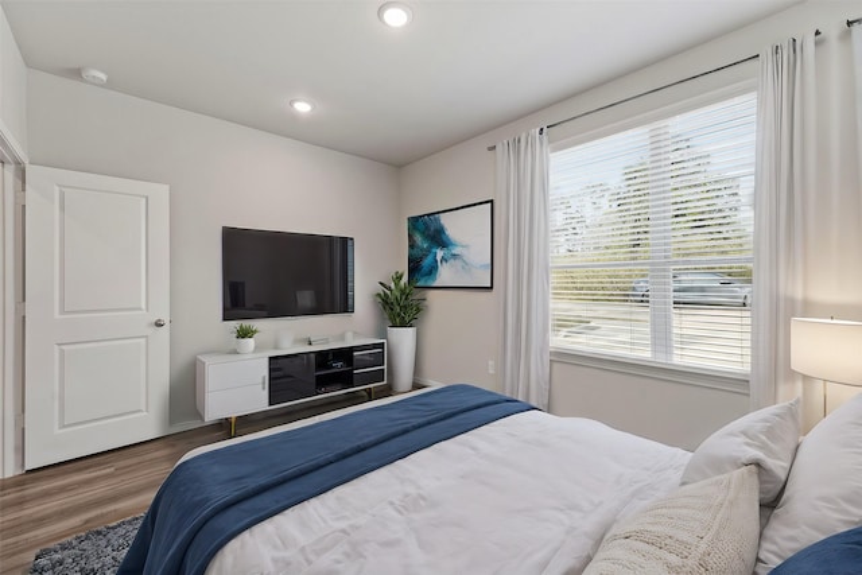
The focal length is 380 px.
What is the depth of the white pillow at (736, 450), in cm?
100.7
